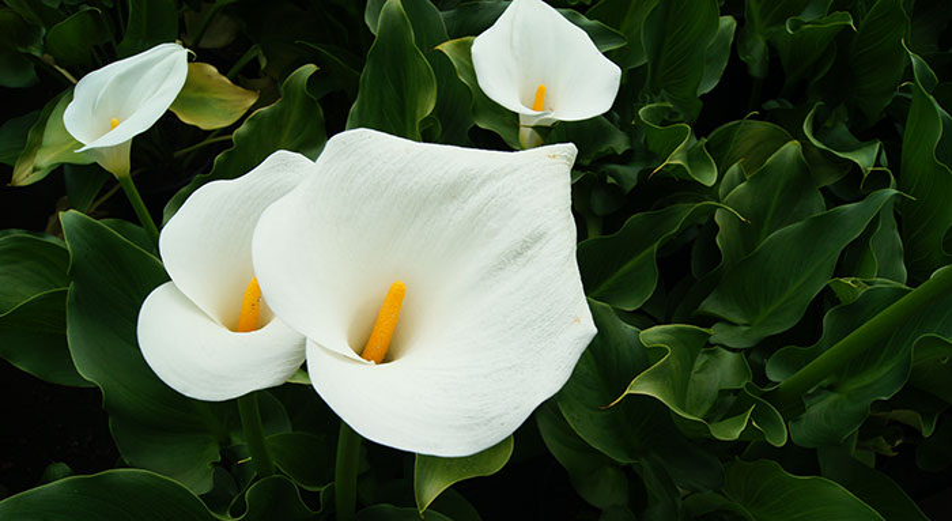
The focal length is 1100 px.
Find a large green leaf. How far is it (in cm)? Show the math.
Location: (121, 359)
Edges: (70, 212), (195, 490)
Apparent size = √((195 - 70)² + (490 - 212)²) = 305 px
Physical size ≈ 14.2 cm
Depth = focal length · physical size / apparent size = 1100 · 14.2 / 305 = 51.2 cm
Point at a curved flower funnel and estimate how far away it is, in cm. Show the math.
Location: (438, 282)
Edges: (302, 184), (558, 388)
Apparent size = √((558 - 302)² + (388 - 184)²) = 327 px
Physical size ≈ 11.7 cm
Depth = focal length · physical size / apparent size = 1100 · 11.7 / 327 = 39.4 cm
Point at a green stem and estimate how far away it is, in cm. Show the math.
Location: (255, 434)
Edges: (245, 395), (265, 476)
Apparent size = √((265 - 245)² + (476 - 395)²) = 83 px
Physical size ≈ 3.7 cm
Depth = focal length · physical size / apparent size = 1100 · 3.7 / 83 = 49.0 cm
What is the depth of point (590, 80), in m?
0.583
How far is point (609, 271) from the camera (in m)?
0.613
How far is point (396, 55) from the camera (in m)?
0.595
